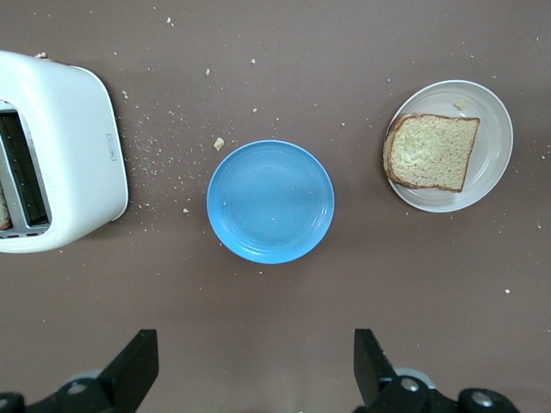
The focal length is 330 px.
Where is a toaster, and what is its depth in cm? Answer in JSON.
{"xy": [64, 182], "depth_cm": 37.1}
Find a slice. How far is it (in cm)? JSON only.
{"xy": [427, 150], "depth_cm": 48.8}
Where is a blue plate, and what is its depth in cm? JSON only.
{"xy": [270, 197], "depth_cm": 53.4}
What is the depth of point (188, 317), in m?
0.59
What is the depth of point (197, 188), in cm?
53.3
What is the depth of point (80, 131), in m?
0.40
